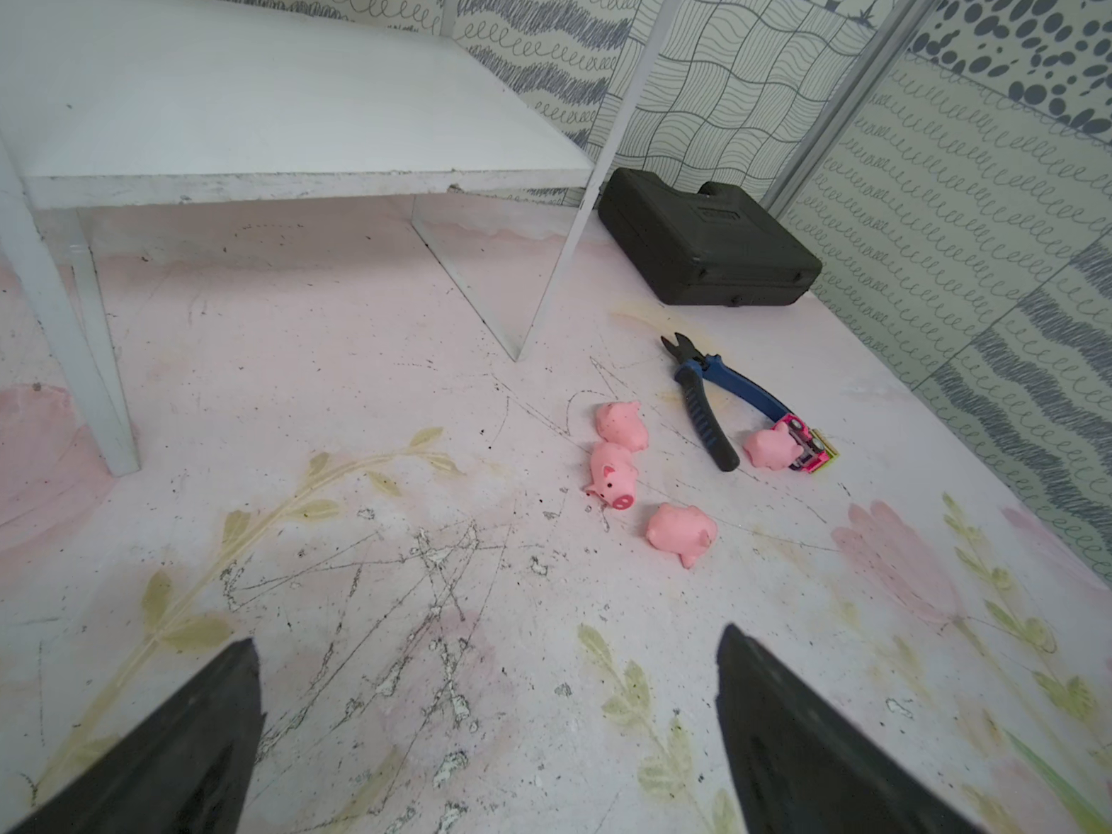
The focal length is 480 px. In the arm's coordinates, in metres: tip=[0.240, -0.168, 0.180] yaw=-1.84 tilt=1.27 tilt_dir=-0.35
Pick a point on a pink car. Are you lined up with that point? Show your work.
Pink car: pixel (809, 448)
Spot straight below the gripper: (387, 803)
Offset right in the image ~ 0.328 m
Offset up in the image ~ 0.236 m
Image right, in the arm's axes = (cos(yaw), sin(yaw)) = (cos(-1.84), sin(-1.84)) = (-0.266, -0.964)
Image up, in the arm's axes = (-sin(yaw), cos(yaw)) = (0.964, -0.266)
Move = offset right * image right + offset up * image up = 0.328 * (-0.266, -0.964) + 0.236 * (0.964, -0.266) = (0.140, -0.379) m
Goal = tip + move = (0.240, -0.168) + (0.140, -0.379) = (0.380, -0.547) m
Length of the move = sqrt(0.140**2 + (-0.379)**2) = 0.404 m
Lined up (within 0.02 m)? 0.404 >= 0.02, so no
